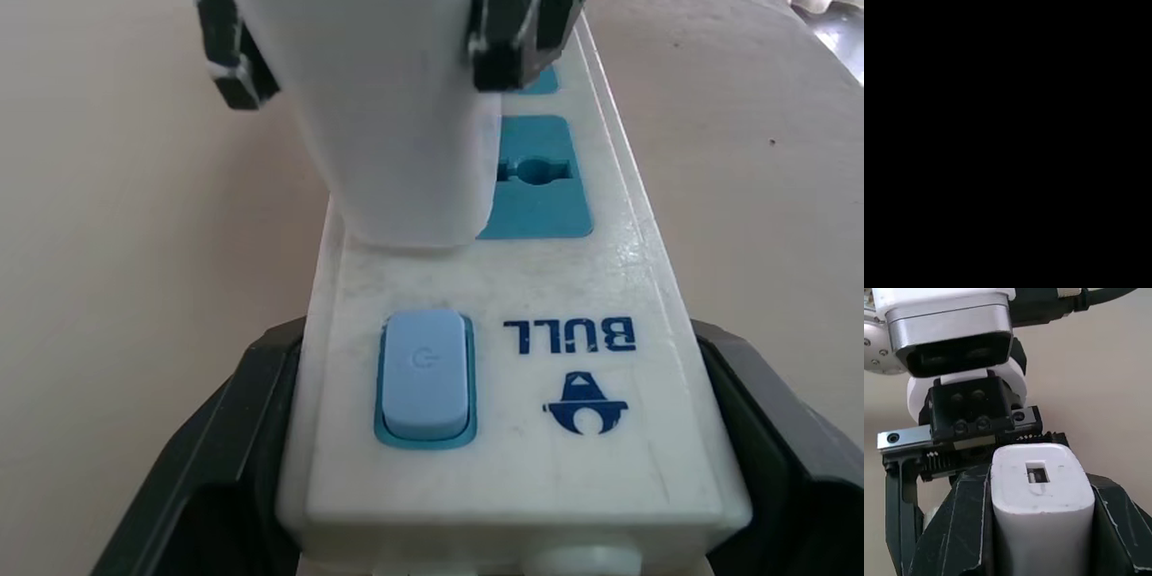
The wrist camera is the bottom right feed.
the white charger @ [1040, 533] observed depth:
7 cm.
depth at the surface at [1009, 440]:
15 cm.
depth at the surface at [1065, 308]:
13 cm.
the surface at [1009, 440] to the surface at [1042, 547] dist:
9 cm.
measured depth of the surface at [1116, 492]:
8 cm.
